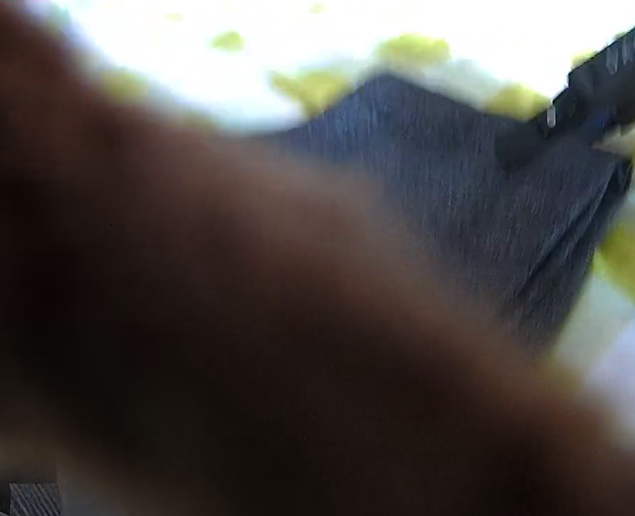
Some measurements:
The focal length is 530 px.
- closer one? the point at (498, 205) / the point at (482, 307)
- The point at (482, 307), by the look of it.
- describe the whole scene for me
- A large, out-of-focus brown shape very near the camera blocks the lower left and much of the middle. Behind it, a dark blue-grey cloth lies on a bright white surface with yellow-green patches. A black part, probably a gripper finger, reaches in from the upper right over the cloth.
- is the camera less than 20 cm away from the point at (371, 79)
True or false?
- false
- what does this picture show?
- A dark blue-grey piece of fabric on a white surface with yellow-green patches, with a black gripper-like part at the upper right and a blurry brown shape covering much of the view.
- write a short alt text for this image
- Dark cloth on a white and yellow-green surface, partly hidden by a blurry brown shape.
